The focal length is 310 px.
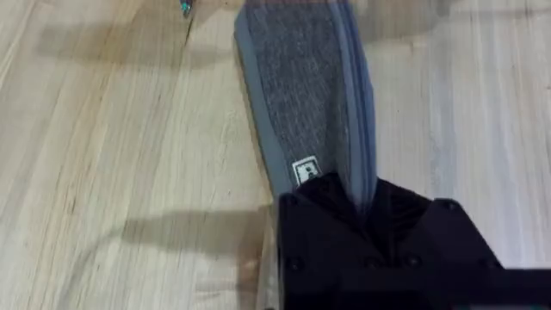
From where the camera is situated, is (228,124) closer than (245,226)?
No

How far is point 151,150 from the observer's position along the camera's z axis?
25.3 cm

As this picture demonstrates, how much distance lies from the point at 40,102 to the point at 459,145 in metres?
0.358

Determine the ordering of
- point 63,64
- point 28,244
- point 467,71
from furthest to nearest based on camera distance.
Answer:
1. point 467,71
2. point 63,64
3. point 28,244

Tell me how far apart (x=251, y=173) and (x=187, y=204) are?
56 millimetres

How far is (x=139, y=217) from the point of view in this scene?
0.785 feet

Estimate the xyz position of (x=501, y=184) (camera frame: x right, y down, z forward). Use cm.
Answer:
(19.9, 2.3, 27.3)

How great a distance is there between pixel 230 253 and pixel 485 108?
26.5 cm

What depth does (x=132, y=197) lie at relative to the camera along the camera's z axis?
0.243 metres

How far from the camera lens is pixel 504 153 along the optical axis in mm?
281

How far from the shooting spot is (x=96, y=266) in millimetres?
228

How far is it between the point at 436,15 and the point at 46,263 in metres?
0.405

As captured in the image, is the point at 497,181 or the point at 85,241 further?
the point at 497,181

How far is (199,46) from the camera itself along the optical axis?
0.924ft

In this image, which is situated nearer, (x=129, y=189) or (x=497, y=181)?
(x=129, y=189)

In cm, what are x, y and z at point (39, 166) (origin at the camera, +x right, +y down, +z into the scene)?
(-18.1, 0.7, 24.2)

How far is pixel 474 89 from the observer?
29.6cm

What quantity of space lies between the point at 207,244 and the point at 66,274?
0.329ft

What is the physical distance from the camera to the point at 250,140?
0.863 feet

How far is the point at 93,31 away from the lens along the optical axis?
0.907 ft

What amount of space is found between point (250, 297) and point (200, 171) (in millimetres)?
103

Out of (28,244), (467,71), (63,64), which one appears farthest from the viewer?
(467,71)

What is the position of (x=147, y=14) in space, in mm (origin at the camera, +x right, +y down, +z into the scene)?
(-114, -131, 286)
